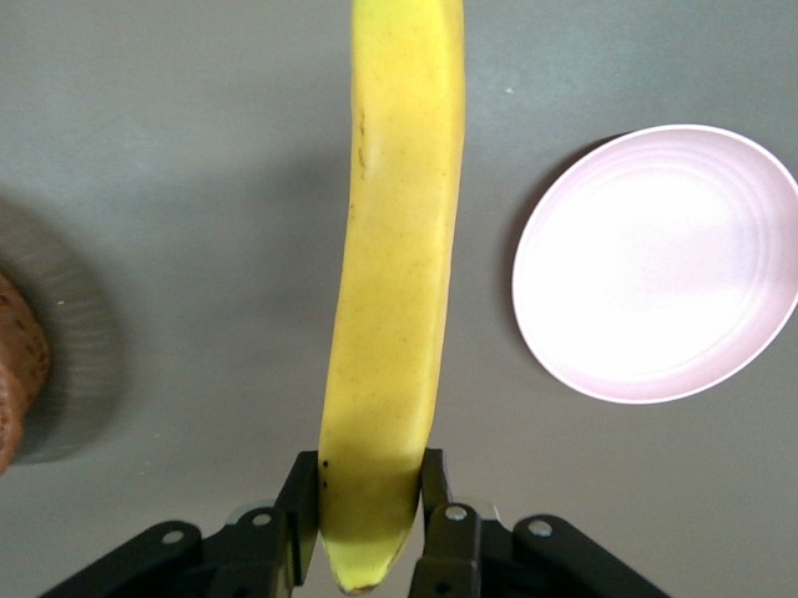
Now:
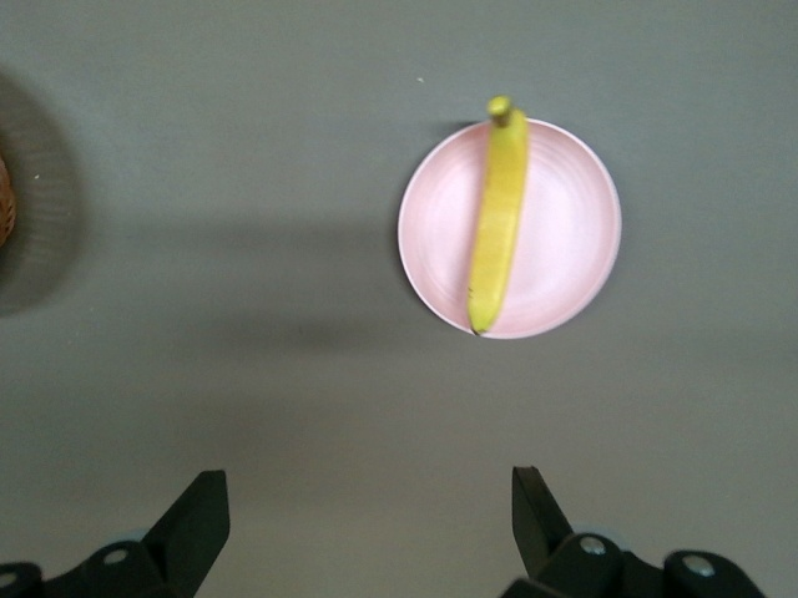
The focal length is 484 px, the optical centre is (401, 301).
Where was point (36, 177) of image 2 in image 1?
[61, 303]
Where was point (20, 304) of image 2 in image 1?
[79, 442]
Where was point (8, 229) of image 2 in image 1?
[44, 368]
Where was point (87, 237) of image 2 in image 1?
[134, 359]
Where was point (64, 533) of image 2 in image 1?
out of view
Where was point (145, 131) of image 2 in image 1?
[172, 225]
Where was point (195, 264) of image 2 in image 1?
[264, 368]
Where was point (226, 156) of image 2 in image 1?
[276, 236]
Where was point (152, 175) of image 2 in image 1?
[192, 275]
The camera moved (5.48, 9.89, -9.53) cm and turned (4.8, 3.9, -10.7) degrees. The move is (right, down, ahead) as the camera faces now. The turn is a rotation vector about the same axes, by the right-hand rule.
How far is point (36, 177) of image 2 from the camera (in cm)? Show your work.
In image 1: (61, 303)
Lens distortion: small
Corrected for the turn = (61, 303) rotated by (-4.8, -3.9, 10.7) degrees = (12, 275)
Shift in y = 275 - 177 = 98 px
Pixels from centre = 275 - 301 = -26 px
Depth = (focal length * move down - pixels from centre * move ahead) / shift = (484 * 9.89 - (-26) * (-9.53)) / 98 = (4786.76 - 247.78) / 98 = 4538.98 / 98 = 46.3 cm
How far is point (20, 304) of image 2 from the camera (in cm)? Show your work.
In image 1: (79, 442)
Lens distortion: small
Corrected for the turn = (79, 442) rotated by (-4.8, -3.9, 10.7) degrees = (-6, 424)
Shift in y = 424 - 304 = 120 px
Pixels from centre = 424 - 301 = 123 px
Depth = (focal length * move down - pixels from centre * move ahead) / shift = (484 * 9.89 - 123 * (-9.53)) / 120 = (4786.76 - (-1172.19)) / 120 = 5958.95 / 120 = 49.7 cm
